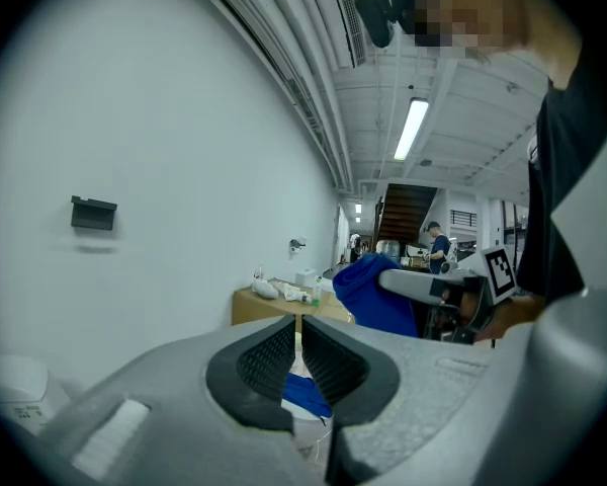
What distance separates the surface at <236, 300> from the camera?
It's about 1007 millimetres away.

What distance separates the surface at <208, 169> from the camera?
It's about 750 millimetres away.

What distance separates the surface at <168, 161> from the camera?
It's about 524 millimetres away.

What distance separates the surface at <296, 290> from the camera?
It's about 1148 millimetres away.

